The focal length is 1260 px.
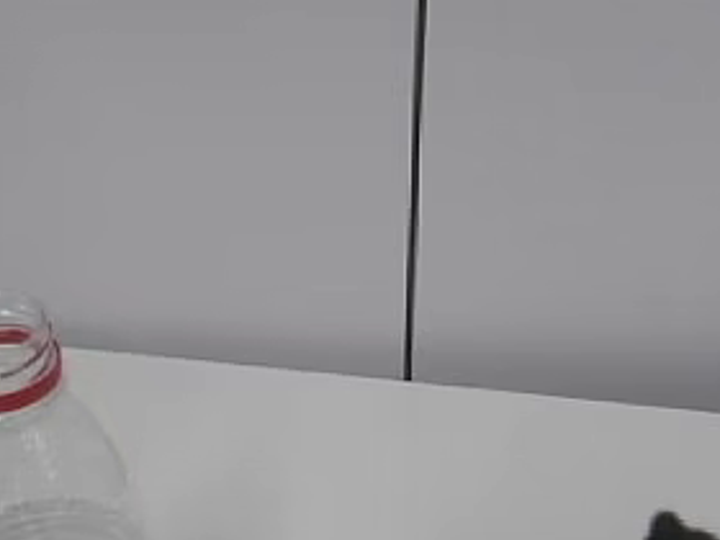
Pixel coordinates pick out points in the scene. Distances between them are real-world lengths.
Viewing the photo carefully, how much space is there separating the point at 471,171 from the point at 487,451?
13.4cm

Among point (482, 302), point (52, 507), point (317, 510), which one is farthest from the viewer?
point (482, 302)

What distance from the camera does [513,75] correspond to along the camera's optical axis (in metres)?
0.576

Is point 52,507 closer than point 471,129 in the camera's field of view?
Yes

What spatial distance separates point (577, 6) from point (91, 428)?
0.317 m

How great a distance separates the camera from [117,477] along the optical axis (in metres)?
0.338

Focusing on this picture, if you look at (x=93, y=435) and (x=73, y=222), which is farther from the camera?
(x=73, y=222)

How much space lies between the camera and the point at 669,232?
606 mm

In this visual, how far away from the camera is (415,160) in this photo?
608mm

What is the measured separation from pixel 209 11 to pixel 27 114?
4.53 inches

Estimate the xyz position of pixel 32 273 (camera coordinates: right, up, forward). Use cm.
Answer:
(-17.9, -0.2, 68.4)

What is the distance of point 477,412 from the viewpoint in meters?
0.627

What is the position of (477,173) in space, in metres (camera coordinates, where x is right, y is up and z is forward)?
(0.055, 0.046, 0.605)

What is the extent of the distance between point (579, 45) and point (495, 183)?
79mm

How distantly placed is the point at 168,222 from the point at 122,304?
6.4 centimetres

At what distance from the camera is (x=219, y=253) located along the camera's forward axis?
65.5 centimetres

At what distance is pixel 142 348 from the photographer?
69.9cm

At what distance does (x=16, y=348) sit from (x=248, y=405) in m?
0.330

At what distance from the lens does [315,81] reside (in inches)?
23.30

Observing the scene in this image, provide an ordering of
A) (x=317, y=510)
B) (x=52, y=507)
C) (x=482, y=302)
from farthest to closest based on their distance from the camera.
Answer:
(x=482, y=302), (x=317, y=510), (x=52, y=507)

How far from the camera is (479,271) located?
634mm

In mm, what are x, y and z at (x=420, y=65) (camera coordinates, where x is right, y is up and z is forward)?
(27, 92, 581)
